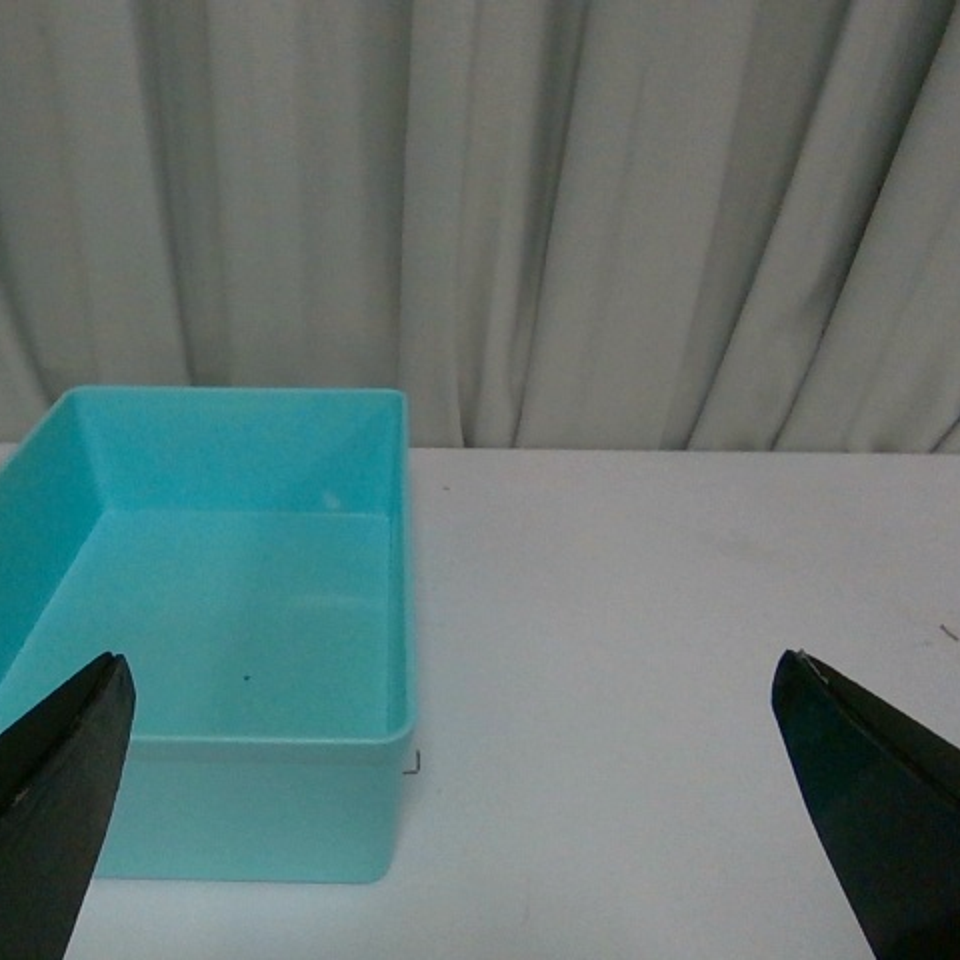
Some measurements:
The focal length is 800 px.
Operator: Left of the end effector or right of it, where's the bin at pixel (231, 813)?
Robot: left
Operator: What is the remaining forward travel for the fingers to reach the bin at pixel (231, 813)? I need it in centimetres.
Robot: 13.1
